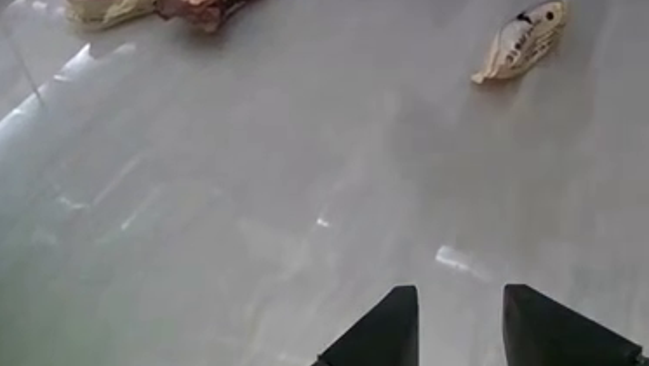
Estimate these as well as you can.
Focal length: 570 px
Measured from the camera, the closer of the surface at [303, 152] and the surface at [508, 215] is the surface at [508, 215].
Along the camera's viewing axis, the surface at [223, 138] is 0.30 meters out.
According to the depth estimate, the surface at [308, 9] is 0.37 meters from the camera.
